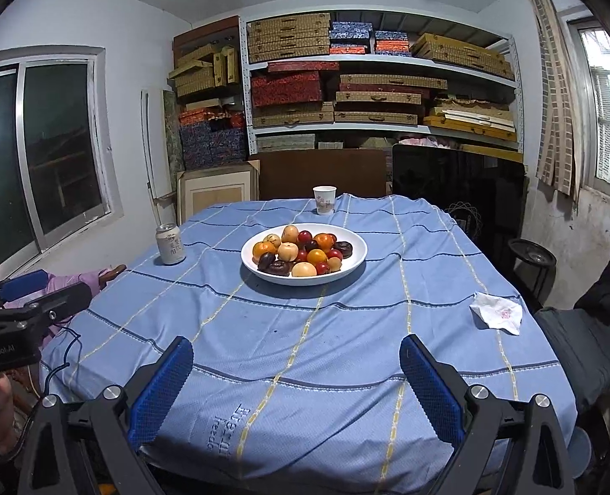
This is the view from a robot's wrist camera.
Estimate how far from the lens the spot at pixel 141,298 is.
about 43.9 cm
Estimate the camera's range to the crumpled tissue.
about 31.7 cm
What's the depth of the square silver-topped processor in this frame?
The camera can't see the square silver-topped processor from here.
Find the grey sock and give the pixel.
I can't find the grey sock in this picture.
